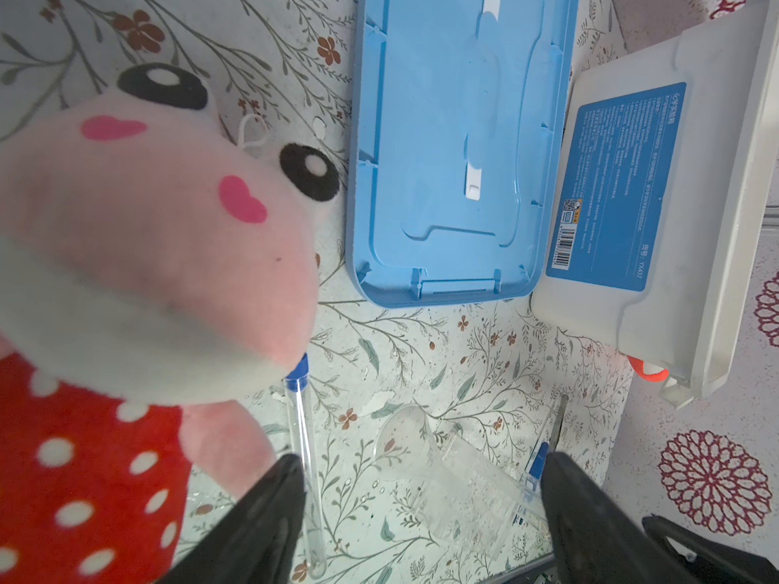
### Before I pick it up, is the blue printed label wider than 20 cm?
(A) No (B) Yes
(A) No

### Does the pink plush or the blue printed label sit farther from the camera?
(A) the blue printed label (B) the pink plush
(A) the blue printed label

### What's the camera depth reading for the blue lid at column 464, row 48?
(A) 26.6 cm (B) 13.7 cm (C) 7.1 cm
(A) 26.6 cm

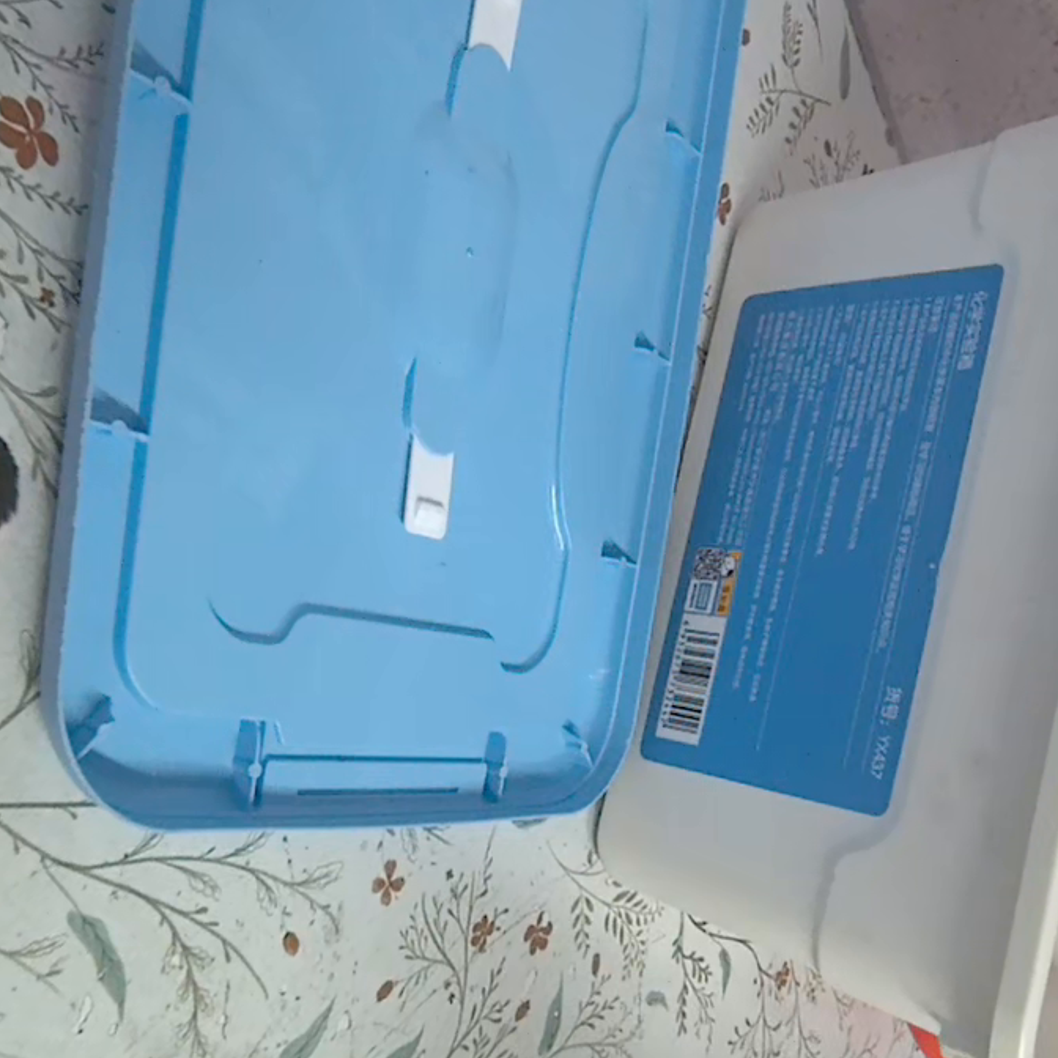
### Does the blue printed label or the white bin sit farther from the camera?
(A) the blue printed label (B) the white bin
(A) the blue printed label

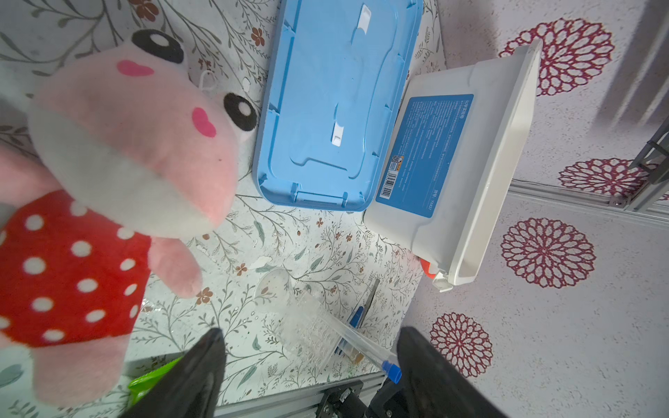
### Does the pink plush or the blue lid at column 345, row 42 sit farther from the camera?
(A) the pink plush (B) the blue lid
(B) the blue lid

